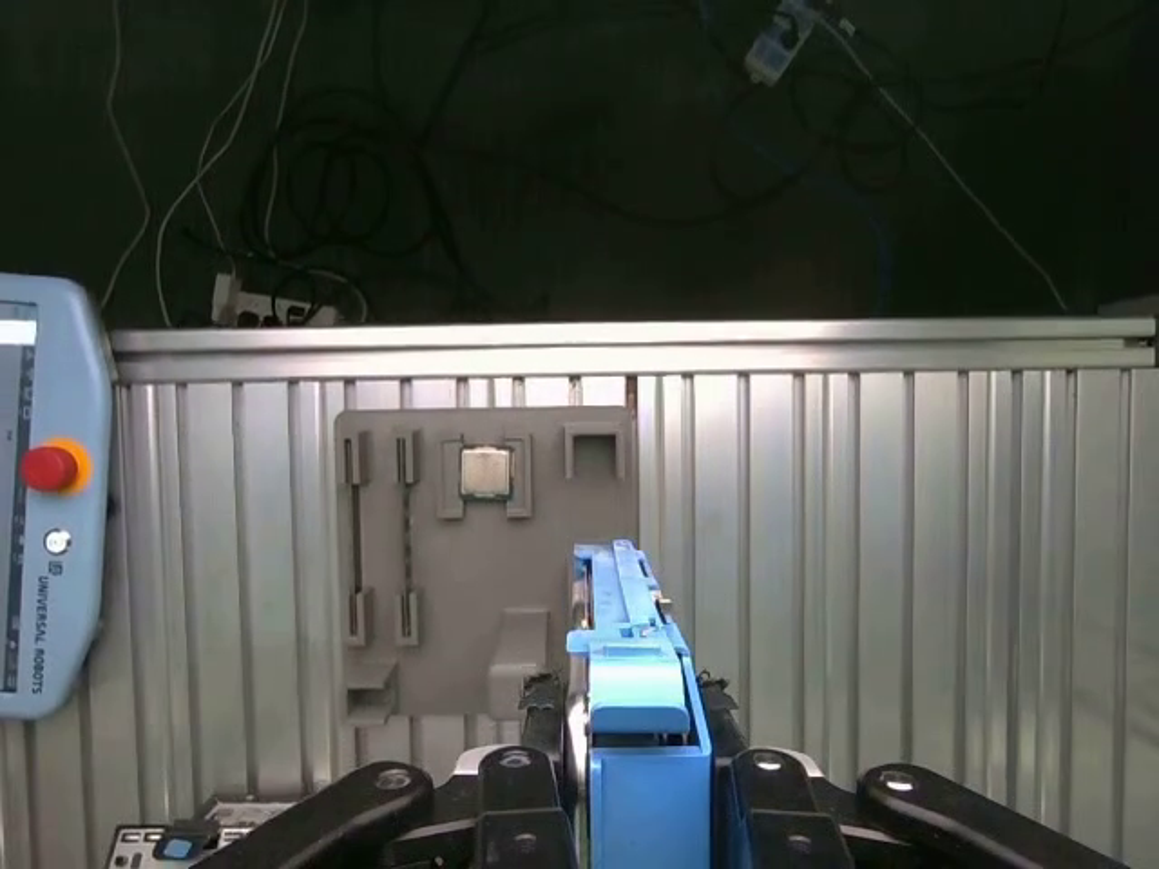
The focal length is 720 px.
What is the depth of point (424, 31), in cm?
127.8
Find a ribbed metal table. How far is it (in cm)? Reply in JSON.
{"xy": [906, 545], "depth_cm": 50.9}
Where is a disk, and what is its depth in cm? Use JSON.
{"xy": [625, 634], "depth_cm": 15.6}
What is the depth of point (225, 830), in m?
0.389
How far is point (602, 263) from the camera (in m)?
1.299
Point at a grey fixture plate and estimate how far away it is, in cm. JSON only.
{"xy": [545, 545], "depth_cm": 49.6}
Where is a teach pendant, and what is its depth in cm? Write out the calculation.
Position in the image: (37, 525)
Endpoints: (57, 279), (57, 706)
Apparent size = 706 - 279 = 427 px
Real size ≈ 28.3 cm
Depth = focal length * real size / apparent size = 720 * 28.3 / 427 = 47.7 cm
